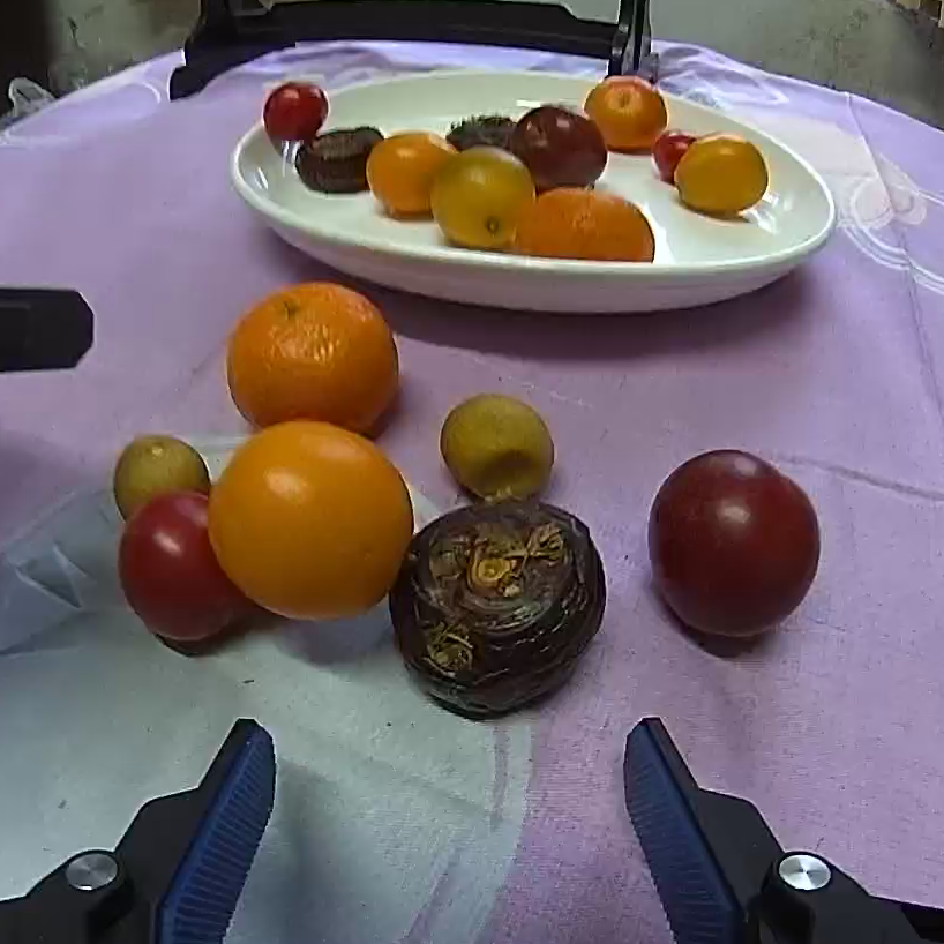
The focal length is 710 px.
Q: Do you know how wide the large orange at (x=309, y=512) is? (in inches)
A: about 1.5 in
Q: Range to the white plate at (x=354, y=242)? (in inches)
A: about 7.7 in
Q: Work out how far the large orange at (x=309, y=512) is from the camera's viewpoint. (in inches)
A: about 4.7 in
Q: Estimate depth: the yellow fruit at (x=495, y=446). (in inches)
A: about 6.5 in
